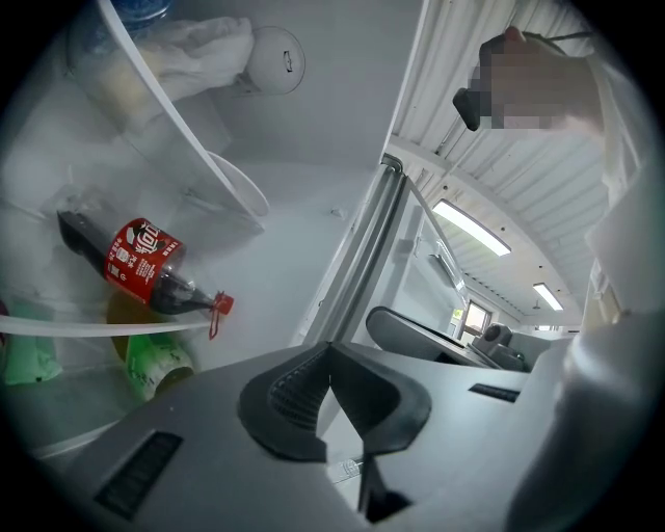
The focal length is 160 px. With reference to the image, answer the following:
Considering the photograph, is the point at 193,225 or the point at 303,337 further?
the point at 193,225

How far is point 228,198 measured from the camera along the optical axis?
199 mm

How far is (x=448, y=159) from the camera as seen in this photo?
1.241 metres

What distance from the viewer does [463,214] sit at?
135.9 cm

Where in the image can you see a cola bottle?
(144, 264)

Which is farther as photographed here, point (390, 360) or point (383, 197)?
point (383, 197)

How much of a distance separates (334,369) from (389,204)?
0.304m

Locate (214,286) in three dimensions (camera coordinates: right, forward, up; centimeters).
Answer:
(-21.7, 25.1, -3.7)

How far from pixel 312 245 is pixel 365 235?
0.324 feet

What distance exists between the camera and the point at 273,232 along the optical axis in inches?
10.94

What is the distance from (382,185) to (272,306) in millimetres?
329

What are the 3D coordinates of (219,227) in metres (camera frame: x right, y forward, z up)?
(-0.229, 0.278, 0.082)

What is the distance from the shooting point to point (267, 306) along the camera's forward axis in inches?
9.91

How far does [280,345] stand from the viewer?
0.788 feet

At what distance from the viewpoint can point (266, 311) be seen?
250 mm

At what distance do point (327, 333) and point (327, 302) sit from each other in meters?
0.049

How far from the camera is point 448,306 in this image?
440 millimetres

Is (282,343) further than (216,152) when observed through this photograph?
No
